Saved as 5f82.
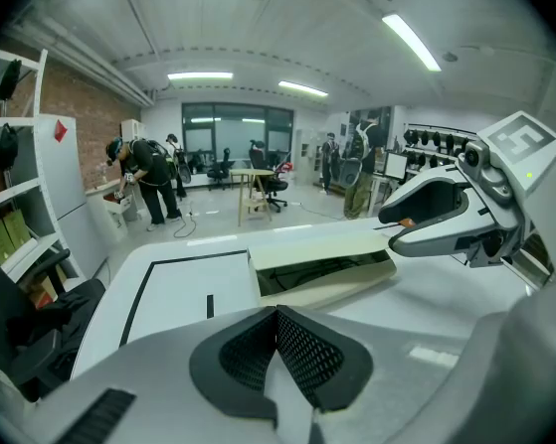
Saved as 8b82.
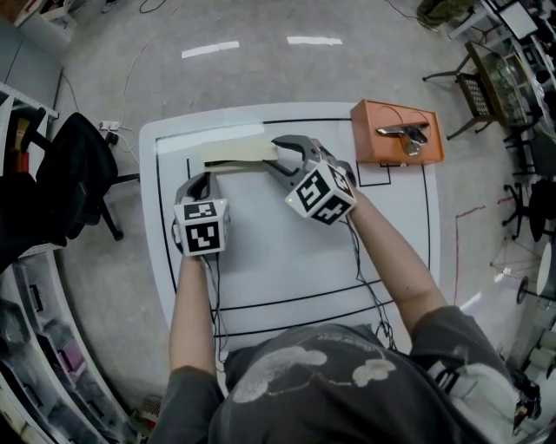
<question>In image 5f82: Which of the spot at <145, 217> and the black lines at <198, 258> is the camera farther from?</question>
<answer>spot at <145, 217></answer>
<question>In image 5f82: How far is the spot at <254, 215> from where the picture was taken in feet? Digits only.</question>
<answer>7.9</answer>
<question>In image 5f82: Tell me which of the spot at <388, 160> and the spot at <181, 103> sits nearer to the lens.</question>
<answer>spot at <388, 160></answer>
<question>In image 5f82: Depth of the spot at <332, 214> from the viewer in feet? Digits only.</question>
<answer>8.6</answer>
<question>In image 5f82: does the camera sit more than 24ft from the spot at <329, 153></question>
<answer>Nope.</answer>
